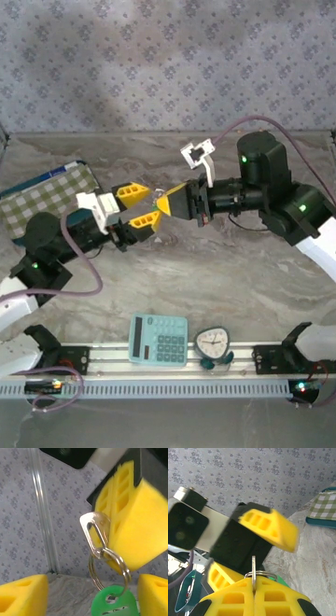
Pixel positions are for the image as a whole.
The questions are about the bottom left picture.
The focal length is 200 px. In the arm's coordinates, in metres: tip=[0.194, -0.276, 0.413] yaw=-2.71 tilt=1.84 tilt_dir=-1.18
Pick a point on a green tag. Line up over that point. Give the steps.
Green tag: at (116, 608)
Where the gripper would land: (92, 585)
Gap right in the picture: about 0.010 m
Gap up in the picture: about -0.005 m
Picture right, in the arm's axes = (cos(yaw), sin(yaw)) = (cos(-2.71), sin(-2.71)) = (-0.908, -0.418)
Picture up, in the arm's axes = (-sin(yaw), cos(yaw)) = (0.418, -0.908)
Move = gap right * picture right + gap up * picture up = 0.010 * (-0.908, -0.418) + (-0.005) * (0.418, -0.908) = (-0.011, 0.000) m
New position = tip + move = (0.194, -0.276) + (-0.011, 0.000) = (0.183, -0.276) m
Length of the move = sqrt((-0.011)^2 + 0.000^2) = 0.011 m
Lined up before moving (within 0.02 m)? 0.011 < 0.02, so yes
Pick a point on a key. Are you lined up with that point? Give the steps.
Key: at (95, 531)
Where the gripper would land: (92, 585)
Gap right in the picture: about 0.004 m
Gap up in the picture: about 0.009 m
Picture right, in the arm's axes = (cos(yaw), sin(yaw)) = (cos(-2.71), sin(-2.71)) = (-0.908, -0.418)
Picture up, in the arm's axes = (-sin(yaw), cos(yaw)) = (0.418, -0.908)
Move = gap right * picture right + gap up * picture up = 0.004 * (-0.908, -0.418) + 0.009 * (0.418, -0.908) = (0.000, -0.010) m
New position = tip + move = (0.194, -0.276) + (0.000, -0.010) = (0.194, -0.286) m
Length of the move = sqrt(0.000^2 + (-0.010)^2) = 0.010 m
Lined up (within 0.02 m)? 0.010 < 0.02, so yes
